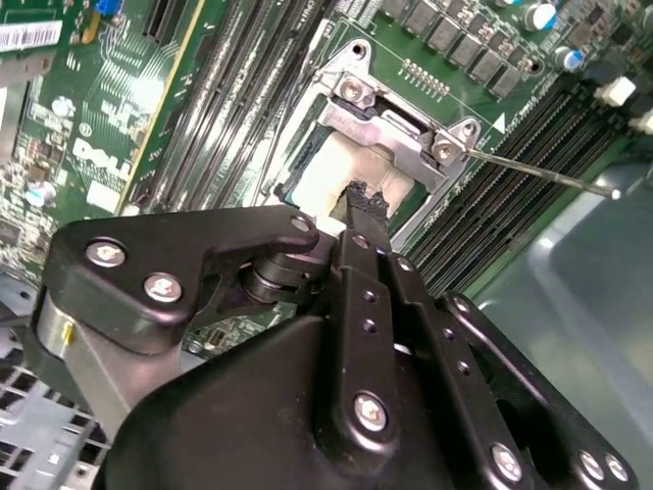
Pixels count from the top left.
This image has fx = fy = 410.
The camera's distance to the cpu cover at [393, 129] comes out to 160 millimeters.
The distance between the lens and point [301, 167] is 175 millimeters.
Point [186, 107] is at a depth of 162 millimeters.
Of point [362, 308] and point [372, 125], the one with the larger depth is point [372, 125].
Comparing point [632, 386] with point [82, 175], the object at greater depth is point [82, 175].
The distance of point [301, 167] from the cpu cover at [393, 129] is about 42 millimeters.
